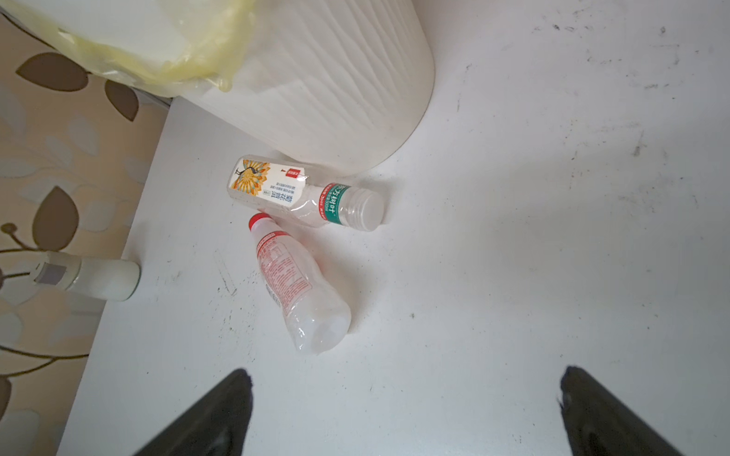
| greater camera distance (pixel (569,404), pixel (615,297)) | Pixel (615,297). |
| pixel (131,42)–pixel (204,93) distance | 6.5 centimeters. |
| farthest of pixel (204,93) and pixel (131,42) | Pixel (204,93). |
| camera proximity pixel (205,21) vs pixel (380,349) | Pixel (205,21). |
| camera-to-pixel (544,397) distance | 21.9 centimeters. |
